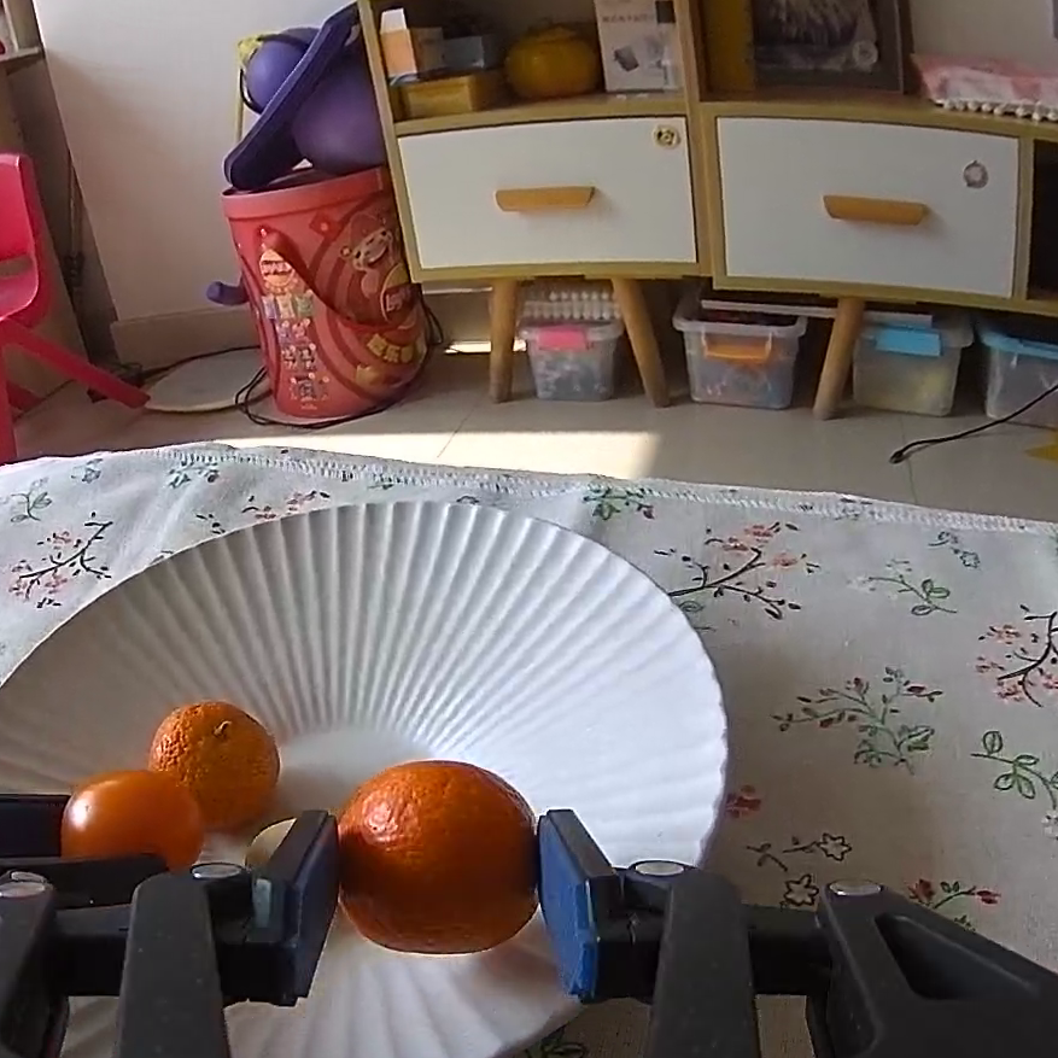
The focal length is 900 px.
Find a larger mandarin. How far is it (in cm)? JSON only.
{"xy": [439, 854], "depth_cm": 13.4}
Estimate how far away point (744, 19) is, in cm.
86.0
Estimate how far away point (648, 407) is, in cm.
112.5
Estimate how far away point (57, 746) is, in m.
0.244
